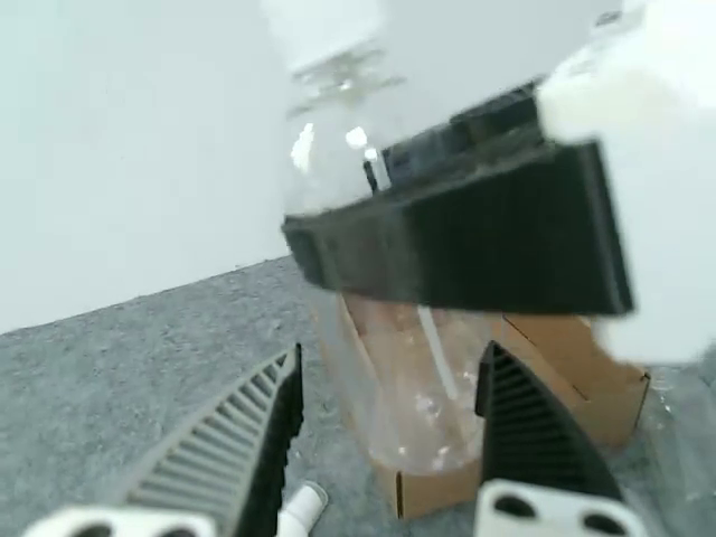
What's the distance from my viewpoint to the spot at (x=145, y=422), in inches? 14.1 inches
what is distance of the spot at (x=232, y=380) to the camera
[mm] 387 millimetres
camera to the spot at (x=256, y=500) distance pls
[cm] 8.3 centimetres
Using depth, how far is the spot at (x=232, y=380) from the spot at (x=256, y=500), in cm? 31.8 centimetres
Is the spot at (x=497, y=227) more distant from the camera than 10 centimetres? no
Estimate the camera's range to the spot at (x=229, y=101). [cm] 45.4 centimetres
